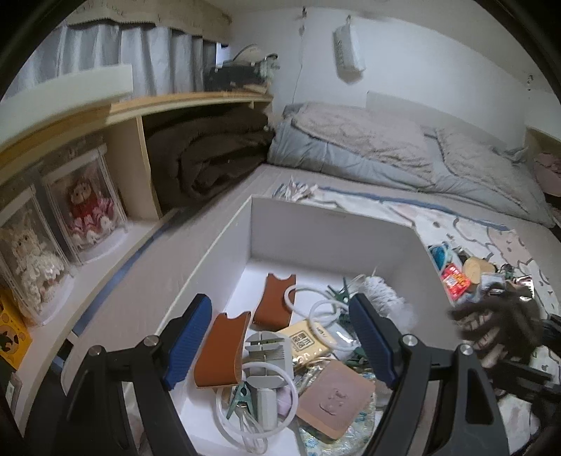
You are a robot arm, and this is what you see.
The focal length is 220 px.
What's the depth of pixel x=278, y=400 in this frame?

Close to 18.2cm.

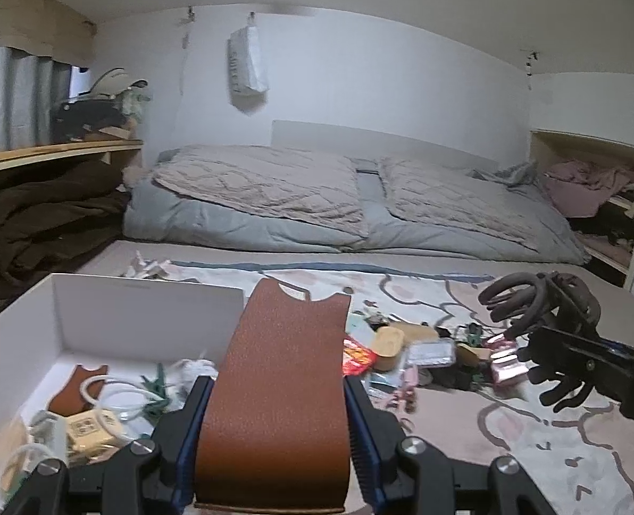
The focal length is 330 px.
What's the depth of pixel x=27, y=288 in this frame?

Close to 41.6cm.

